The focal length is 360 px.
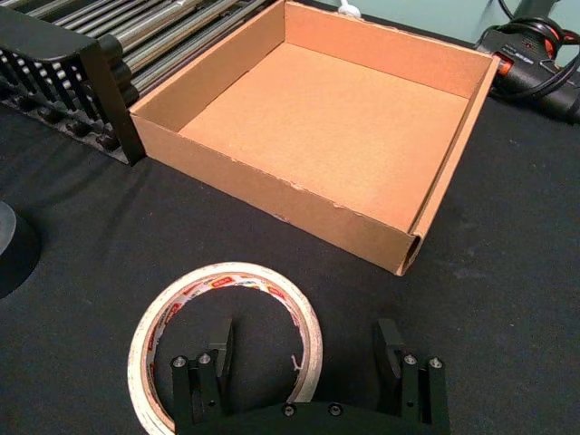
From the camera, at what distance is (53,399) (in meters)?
0.165

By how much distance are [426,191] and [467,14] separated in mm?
236

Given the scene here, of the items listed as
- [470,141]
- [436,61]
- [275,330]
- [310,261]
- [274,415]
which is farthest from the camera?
[436,61]

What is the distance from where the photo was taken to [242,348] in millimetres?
179

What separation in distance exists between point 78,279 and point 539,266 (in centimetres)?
26.7

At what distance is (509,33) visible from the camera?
0.941 feet

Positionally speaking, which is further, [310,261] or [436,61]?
[436,61]

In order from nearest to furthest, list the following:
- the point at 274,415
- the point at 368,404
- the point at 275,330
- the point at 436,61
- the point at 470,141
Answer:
the point at 274,415 → the point at 368,404 → the point at 275,330 → the point at 470,141 → the point at 436,61

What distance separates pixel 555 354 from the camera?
17.7 centimetres

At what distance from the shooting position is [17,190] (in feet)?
0.793

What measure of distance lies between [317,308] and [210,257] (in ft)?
0.227

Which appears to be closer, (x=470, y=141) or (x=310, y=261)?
(x=310, y=261)

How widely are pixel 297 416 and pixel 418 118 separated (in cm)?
24.8

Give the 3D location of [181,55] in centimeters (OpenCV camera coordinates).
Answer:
(-8.1, -12.3, 26.0)

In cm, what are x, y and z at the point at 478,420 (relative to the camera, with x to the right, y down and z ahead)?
(8.4, 9.0, 16.0)

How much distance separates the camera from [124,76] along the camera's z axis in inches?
8.72

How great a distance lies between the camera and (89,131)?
10.59 inches

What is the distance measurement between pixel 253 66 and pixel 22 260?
9.47 inches

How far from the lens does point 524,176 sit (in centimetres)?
25.1

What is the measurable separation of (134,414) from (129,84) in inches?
7.64

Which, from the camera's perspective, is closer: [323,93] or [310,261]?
[310,261]

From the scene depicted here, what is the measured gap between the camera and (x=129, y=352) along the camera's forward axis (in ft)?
0.581

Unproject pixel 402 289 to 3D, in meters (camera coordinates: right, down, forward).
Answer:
(0.061, 0.037, 0.198)
